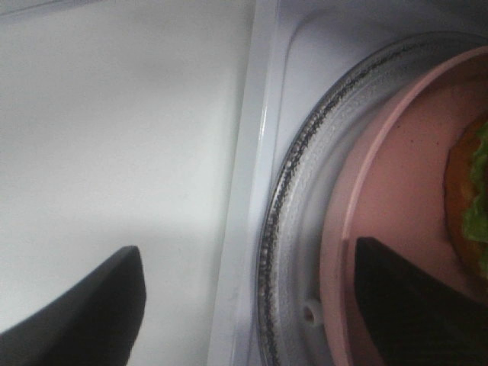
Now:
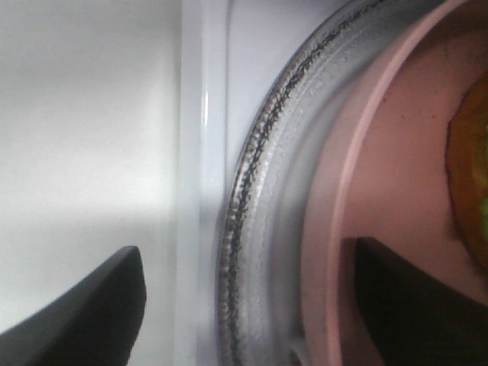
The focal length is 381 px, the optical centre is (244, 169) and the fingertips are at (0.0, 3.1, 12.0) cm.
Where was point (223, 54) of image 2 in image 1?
[281, 77]
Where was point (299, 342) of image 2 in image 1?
[313, 303]
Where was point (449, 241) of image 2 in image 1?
[440, 243]
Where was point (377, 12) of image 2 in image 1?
[400, 59]
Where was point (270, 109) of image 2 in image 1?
[311, 124]
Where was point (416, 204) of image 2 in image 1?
[416, 211]
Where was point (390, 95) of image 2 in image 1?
[403, 123]
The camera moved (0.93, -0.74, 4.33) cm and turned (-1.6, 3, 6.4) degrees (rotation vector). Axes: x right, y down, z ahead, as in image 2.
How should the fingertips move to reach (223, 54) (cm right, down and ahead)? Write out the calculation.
Match in image 1: (281, 77)
Lens distortion: small
With the camera's turn undone = (281, 77) rotated by (1.6, -3, -6.4) degrees = (250, 64)
Disparity in x = 250 - 223 = 27 px
Pixels from centre = 250 - 244 = 6 px
Depth = (focal length * move right - pixels from centre * move ahead) / disparity = (381 * 0.93 - 6 * 4.33) / 27 = (354.33 - 25.98) / 27 = 328.35 / 27 = 12.2 cm
Right of the camera = (x - centre x) * depth / focal length = (223 - 244) * 12.2 / 381 = -0.7 cm
Down from the camera = (y - centre y) * depth / focal length = (54 - 169) * 12.2 / 381 = -3.7 cm
Offset = (right, down, depth) - fingertips = (-0.7, -3.7, 12.2) - (0.0, 3.1, 12.0) = (-0.7, -6.8, 0.2) cm
Would closing now pinch that exact spot? no
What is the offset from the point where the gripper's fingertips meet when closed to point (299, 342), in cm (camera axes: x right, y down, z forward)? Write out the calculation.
Match in image 1: (313, 303)
Lens distortion: small
With the camera's turn undone = (313, 303) rotated by (1.6, -3, -6.4) degrees = (306, 283)
Disparity in y = 283 - 342 = -59 px
Pixels from centre = 283 - 169 = 114 px
Depth = (focal length * move down - pixels from centre * move ahead) / disparity = (381 * (-0.74) - 114 * 4.33) / (-59) = (-281.94 - 493.62) / (-59) = -775.56 / (-59) = 13.1 cm
Right of the camera = (x - centre x) * depth / focal length = (299 - 244) * 13.1 / 381 = 1.9 cm
Down from the camera = (y - centre y) * depth / focal length = (342 - 169) * 13.1 / 381 = 5.9 cm
Offset = (right, down, depth) - fingertips = (1.9, 5.9, 13.1) - (0.0, 3.1, 12.0) = (1.9, 2.8, 1.1) cm
Would closing now pinch that exact spot? no
